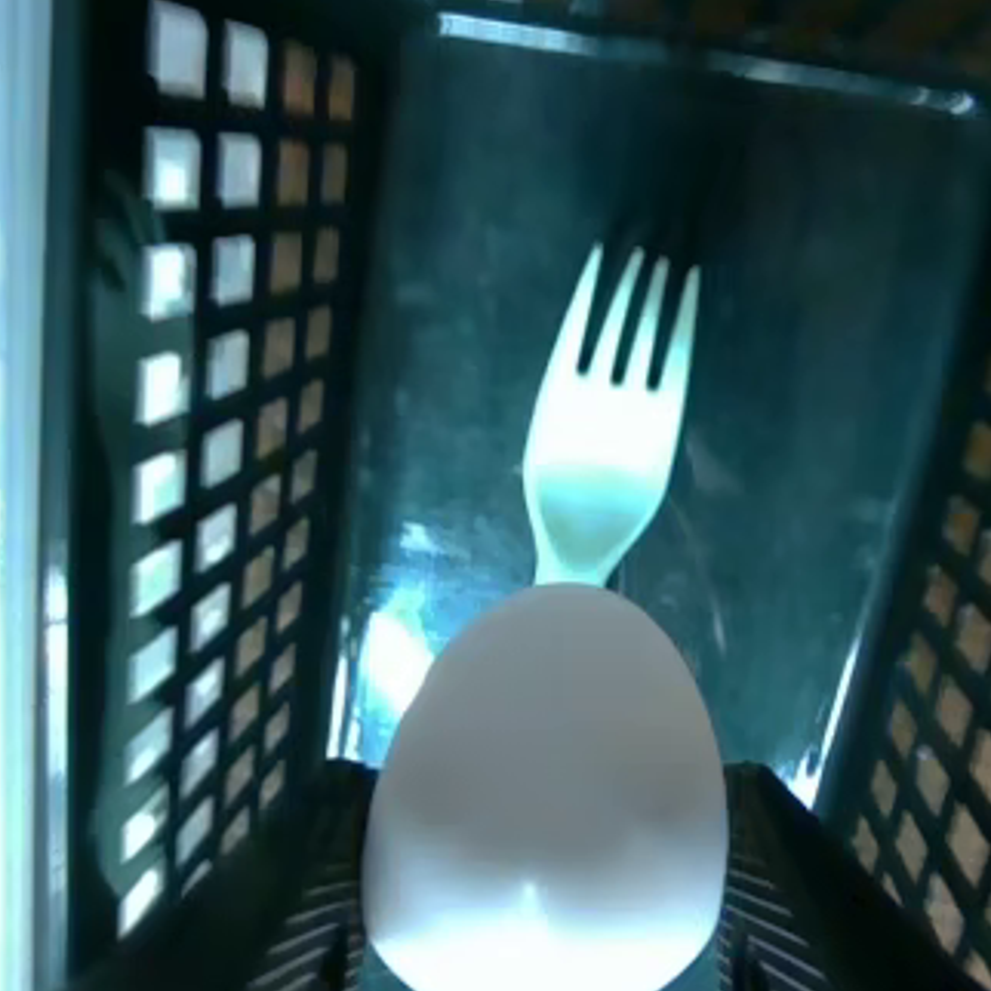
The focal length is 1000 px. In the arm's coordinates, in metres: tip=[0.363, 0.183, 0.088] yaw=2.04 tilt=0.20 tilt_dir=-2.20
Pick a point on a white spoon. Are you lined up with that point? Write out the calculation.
White spoon: pixel (543, 847)
Spot straight below the gripper: (536, 839)
Offset right in the picture: about 0.001 m
Offset up in the picture: about 0.003 m
Picture right, in the arm's axes = (cos(yaw), sin(yaw)) = (cos(2.04), sin(2.04)) = (-0.452, 0.892)
Picture up, in the arm's axes = (-sin(yaw), cos(yaw)) = (-0.892, -0.452)
Move = offset right * picture right + offset up * picture up = 0.001 * (-0.452, 0.892) + 0.003 * (-0.892, -0.452) = (-0.003, 0.000) m
New position = tip + move = (0.363, 0.183) + (-0.003, 0.000) = (0.360, 0.183) m
Length of the move = sqrt((-0.003)^2 + 0.000^2) = 0.003 m
Lined up (within 0.02 m)? 0.003 < 0.02, so yes
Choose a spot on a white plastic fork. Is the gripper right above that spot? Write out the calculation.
White plastic fork: pixel (604, 426)
Spot straight below the gripper: (536, 839)
Offset right in the picture: about 0.003 m
Offset up in the picture: about 0.021 m
Picture right, in the arm's axes = (cos(yaw), sin(yaw)) = (cos(2.04), sin(2.04)) = (-0.452, 0.892)
Picture up, in the arm's axes = (-sin(yaw), cos(yaw)) = (-0.892, -0.452)
Move = offset right * picture right + offset up * picture up = 0.003 * (-0.452, 0.892) + 0.021 * (-0.892, -0.452) = (-0.020, -0.007) m
New position = tip + move = (0.363, 0.183) + (-0.020, -0.007) = (0.343, 0.176) m
Length of the move = sqrt((-0.020)^2 + (-0.007)^2) = 0.021 m
Lined up (within 0.02 m)? 0.021 >= 0.02, so no
